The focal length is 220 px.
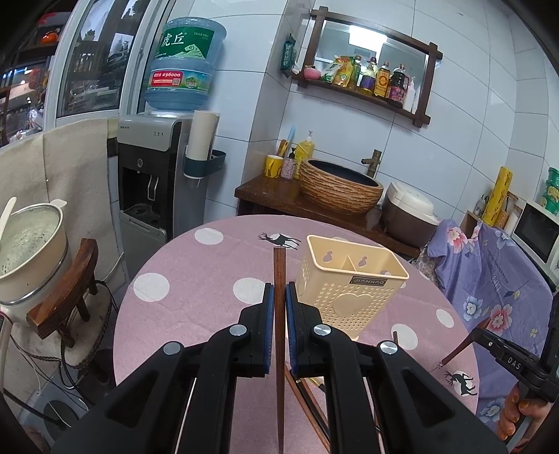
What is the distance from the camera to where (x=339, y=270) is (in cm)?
22.9

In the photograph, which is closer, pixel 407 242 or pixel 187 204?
pixel 407 242

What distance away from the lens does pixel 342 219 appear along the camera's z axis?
78.6 cm

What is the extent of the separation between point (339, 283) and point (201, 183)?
0.79 metres

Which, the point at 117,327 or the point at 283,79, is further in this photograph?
the point at 283,79

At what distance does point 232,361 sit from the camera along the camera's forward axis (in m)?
0.06

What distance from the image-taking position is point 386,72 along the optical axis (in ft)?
2.46

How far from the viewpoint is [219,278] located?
388 millimetres

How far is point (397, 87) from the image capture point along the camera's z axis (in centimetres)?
74.6

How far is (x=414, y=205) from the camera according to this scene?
650 mm

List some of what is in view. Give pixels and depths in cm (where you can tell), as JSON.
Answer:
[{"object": "white pot", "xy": [31, 251]}, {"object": "brown wooden chopstick", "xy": [278, 279]}, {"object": "water dispenser", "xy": [154, 182]}, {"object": "cream perforated utensil holder", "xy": [349, 286], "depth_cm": 24.7}, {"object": "round pink polka-dot table", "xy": [210, 279], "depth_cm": 37.8}]

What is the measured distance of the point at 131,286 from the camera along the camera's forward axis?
303mm

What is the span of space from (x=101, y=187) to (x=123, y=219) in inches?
7.41

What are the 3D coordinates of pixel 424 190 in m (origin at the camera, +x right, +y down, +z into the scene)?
(0.851, -0.261, 1.038)

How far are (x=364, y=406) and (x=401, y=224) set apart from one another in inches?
31.30

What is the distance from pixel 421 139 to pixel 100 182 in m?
1.57

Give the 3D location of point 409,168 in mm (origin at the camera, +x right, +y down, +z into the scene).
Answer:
(736, -373, 1013)

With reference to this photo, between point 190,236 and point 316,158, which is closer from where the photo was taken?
point 190,236
